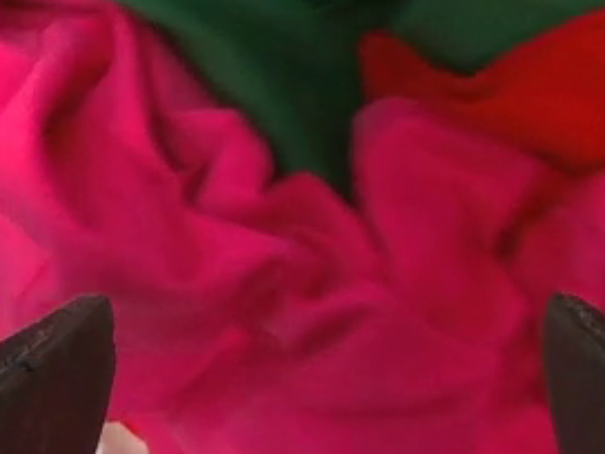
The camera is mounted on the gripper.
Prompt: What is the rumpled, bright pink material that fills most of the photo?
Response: A piece of fabric

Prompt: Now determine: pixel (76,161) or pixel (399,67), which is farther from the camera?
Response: Pixel (399,67).

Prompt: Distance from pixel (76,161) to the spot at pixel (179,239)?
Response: Approx. 23 mm.

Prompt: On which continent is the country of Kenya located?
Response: Africa

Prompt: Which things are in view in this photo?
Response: Pink, red and dark green fabrics are in view, along with two dark gripper fingers at the lower edges.

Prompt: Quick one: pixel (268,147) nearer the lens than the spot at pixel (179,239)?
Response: Nope.

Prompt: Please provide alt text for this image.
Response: A close-up view of crumpled pink, red and dark green fabrics between the dark fingers of a gripper.

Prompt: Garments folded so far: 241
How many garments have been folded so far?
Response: 241 garments

